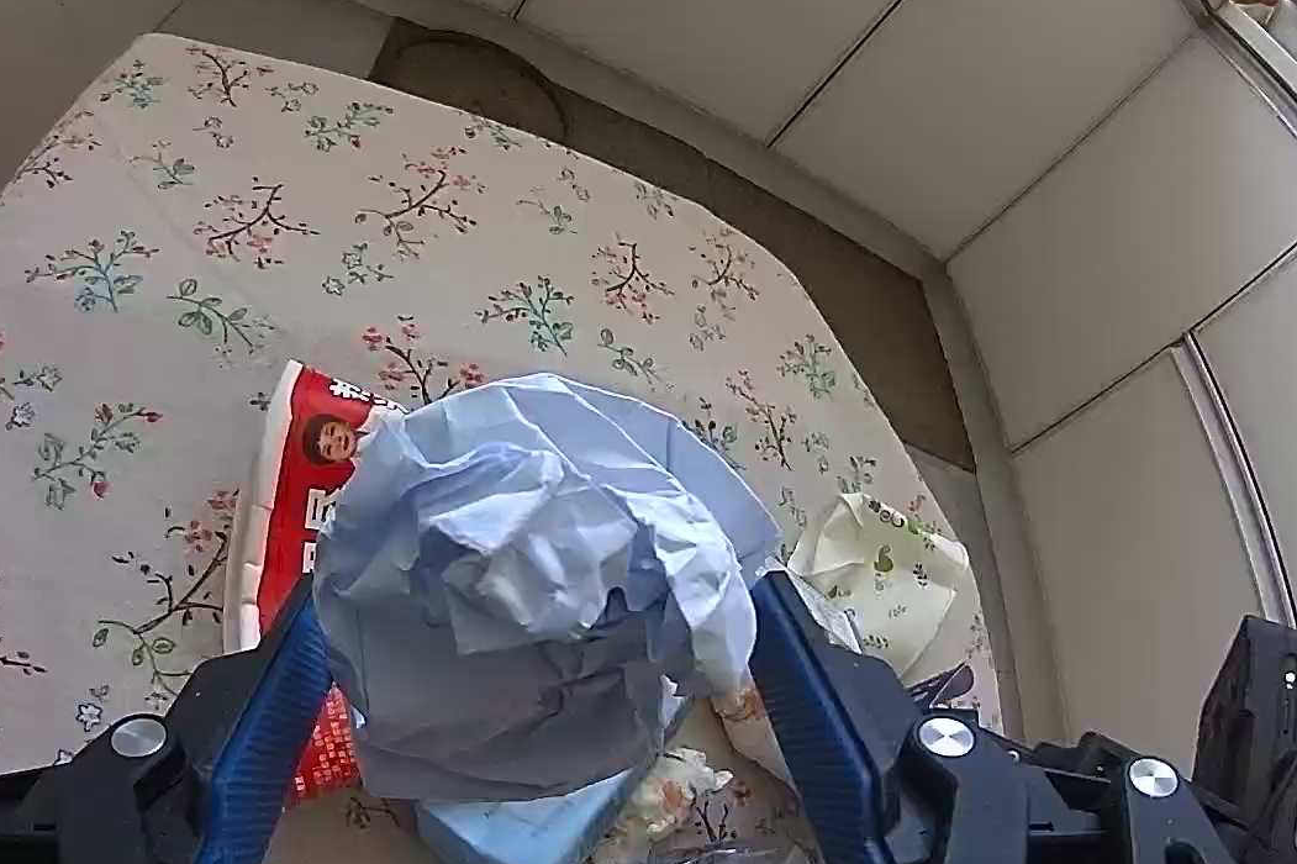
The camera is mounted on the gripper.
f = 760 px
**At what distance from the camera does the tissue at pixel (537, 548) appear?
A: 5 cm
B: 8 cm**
B

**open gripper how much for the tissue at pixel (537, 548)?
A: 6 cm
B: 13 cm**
A

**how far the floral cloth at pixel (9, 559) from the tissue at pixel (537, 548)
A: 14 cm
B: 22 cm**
B

